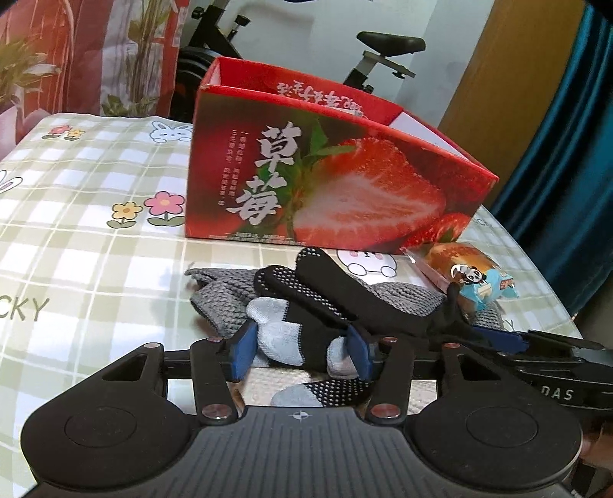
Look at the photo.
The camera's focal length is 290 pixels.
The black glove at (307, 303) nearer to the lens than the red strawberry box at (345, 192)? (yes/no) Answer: yes
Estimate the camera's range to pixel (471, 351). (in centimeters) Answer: About 8.6 cm.
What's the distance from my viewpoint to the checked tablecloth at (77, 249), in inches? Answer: The camera is 7.2 in from the checked tablecloth at (77, 249).
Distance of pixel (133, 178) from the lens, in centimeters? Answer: The camera is 26.8 cm from pixel (133, 178).
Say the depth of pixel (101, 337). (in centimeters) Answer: 14.7 cm.
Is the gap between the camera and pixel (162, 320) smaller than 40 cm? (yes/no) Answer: yes
